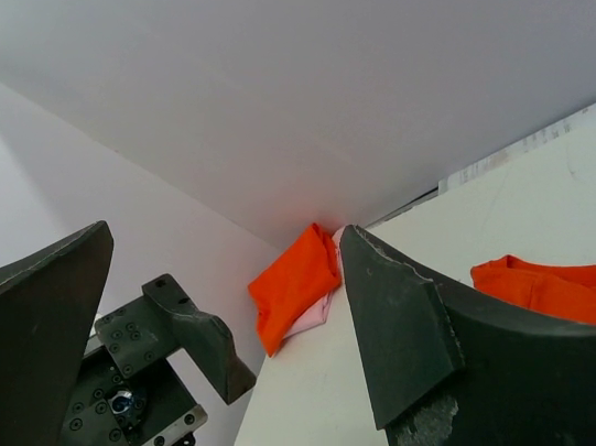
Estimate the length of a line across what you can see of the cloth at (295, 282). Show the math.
Actual span ≈ 23.9 cm
Opposite edges: (257, 323), (333, 244)
Span in pixels = √((333 − 257)² + (323 − 244)²) = 110 px
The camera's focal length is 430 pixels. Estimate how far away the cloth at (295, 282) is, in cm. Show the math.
Depth = focal length × actual span / span in pixels = 430 × 23.9 / 110 = 93.4 cm
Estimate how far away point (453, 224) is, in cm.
60.8
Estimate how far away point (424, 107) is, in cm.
61.4
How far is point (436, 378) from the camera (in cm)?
8.1
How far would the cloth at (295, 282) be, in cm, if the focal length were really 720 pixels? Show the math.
Depth = focal length × actual span / span in pixels = 720 × 23.9 / 110 = 156.4 cm
